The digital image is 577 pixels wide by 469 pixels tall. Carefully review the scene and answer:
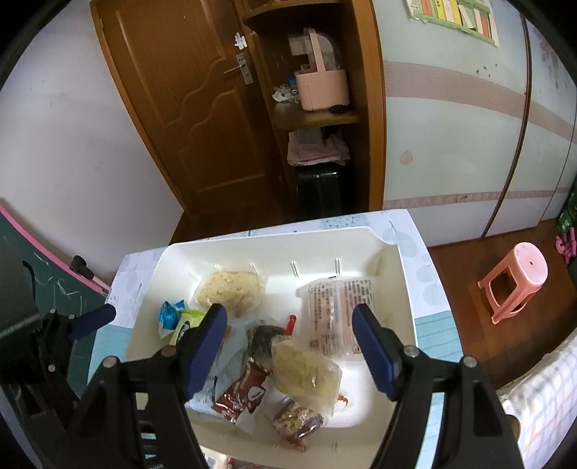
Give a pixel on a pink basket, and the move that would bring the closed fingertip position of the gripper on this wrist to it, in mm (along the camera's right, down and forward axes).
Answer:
(323, 87), offset (114, -582, 468)

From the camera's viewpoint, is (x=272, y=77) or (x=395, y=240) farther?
(x=272, y=77)

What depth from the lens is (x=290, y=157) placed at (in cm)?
96.3

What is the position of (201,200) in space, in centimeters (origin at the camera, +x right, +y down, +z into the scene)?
(-66.2, -35.8, 155.6)

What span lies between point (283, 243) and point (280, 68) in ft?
3.60

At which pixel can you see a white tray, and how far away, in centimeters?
(401,289), 19.4 centimeters

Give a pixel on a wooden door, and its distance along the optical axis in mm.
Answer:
(180, 108), 1010 mm

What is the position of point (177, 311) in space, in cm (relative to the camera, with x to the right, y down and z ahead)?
(-14.6, 8.2, 25.4)

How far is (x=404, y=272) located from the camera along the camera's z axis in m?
0.19

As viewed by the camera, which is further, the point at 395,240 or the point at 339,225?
the point at 339,225

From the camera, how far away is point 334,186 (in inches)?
39.26

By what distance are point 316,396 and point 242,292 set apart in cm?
16.4

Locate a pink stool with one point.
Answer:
(516, 281)

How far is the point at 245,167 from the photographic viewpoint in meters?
1.37

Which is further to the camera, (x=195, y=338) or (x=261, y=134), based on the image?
(x=261, y=134)

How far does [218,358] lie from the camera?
22.5cm

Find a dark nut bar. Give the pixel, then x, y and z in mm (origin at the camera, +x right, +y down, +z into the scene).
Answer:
(298, 420), at (9, 174, 172)

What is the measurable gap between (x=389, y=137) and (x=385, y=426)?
0.73 metres

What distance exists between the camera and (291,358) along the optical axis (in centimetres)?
19.8

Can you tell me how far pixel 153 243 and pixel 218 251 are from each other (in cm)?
121.7

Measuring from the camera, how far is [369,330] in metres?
0.09

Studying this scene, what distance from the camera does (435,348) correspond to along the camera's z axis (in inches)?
8.23
